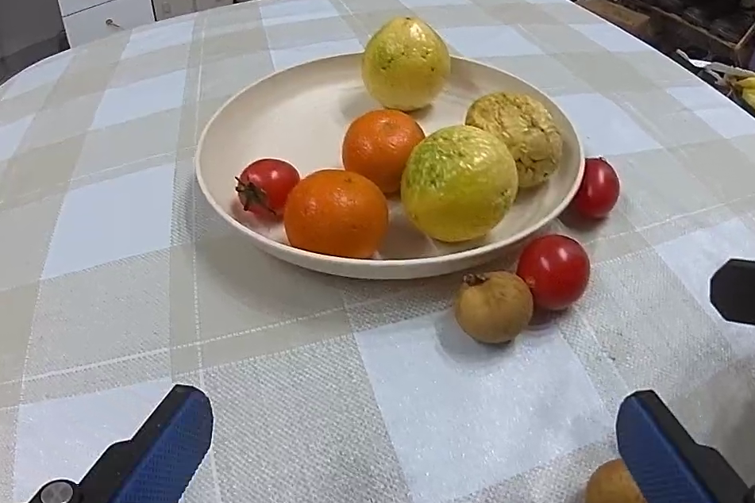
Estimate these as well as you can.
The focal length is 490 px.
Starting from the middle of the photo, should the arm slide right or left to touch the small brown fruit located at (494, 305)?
Right.

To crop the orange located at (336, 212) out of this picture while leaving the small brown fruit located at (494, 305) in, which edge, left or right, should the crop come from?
Left.

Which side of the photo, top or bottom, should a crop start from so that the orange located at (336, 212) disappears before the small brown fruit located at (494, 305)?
Top.

